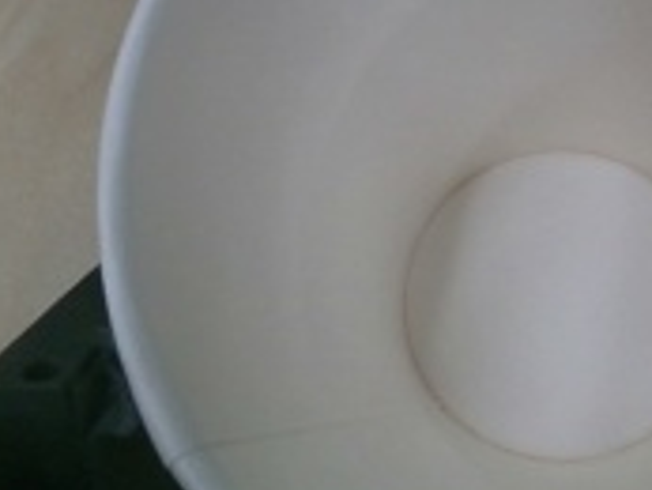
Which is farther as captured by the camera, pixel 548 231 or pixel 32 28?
pixel 32 28

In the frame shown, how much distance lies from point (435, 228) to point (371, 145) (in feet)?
0.133

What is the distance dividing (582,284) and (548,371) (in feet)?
0.049

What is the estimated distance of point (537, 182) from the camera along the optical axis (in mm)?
134

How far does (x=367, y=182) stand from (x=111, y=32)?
96mm

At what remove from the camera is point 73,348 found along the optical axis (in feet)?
0.229

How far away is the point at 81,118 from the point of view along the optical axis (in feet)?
0.571

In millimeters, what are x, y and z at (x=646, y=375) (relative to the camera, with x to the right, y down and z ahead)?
(49, 20, 121)

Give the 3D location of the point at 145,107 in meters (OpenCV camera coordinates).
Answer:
(-0.015, -0.012, 0.071)

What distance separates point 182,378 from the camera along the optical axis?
0.069 meters

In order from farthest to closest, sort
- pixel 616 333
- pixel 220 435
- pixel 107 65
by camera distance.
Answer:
pixel 107 65, pixel 616 333, pixel 220 435

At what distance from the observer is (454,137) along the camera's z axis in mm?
114

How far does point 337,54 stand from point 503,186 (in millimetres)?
59

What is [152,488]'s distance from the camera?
2.91 inches

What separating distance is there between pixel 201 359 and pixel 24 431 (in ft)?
0.047

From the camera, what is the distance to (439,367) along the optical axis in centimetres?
13.0

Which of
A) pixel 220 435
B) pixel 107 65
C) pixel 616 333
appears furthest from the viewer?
pixel 107 65

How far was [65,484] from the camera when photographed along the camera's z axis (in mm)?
67

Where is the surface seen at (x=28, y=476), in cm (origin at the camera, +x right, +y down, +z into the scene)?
(-2.2, 1.7, 6.7)

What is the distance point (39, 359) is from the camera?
2.72 inches

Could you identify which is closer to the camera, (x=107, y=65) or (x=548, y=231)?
(x=548, y=231)
